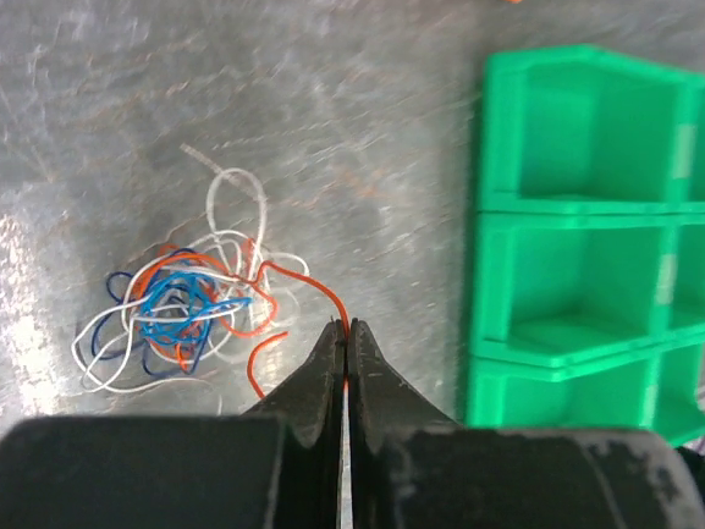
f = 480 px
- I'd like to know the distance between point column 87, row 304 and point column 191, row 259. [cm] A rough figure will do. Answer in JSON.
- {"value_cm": 7}
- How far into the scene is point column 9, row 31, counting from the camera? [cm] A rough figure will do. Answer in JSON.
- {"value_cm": 25}
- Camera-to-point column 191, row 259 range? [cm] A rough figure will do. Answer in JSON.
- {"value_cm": 31}
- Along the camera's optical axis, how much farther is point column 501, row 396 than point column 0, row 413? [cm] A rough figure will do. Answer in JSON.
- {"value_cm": 13}
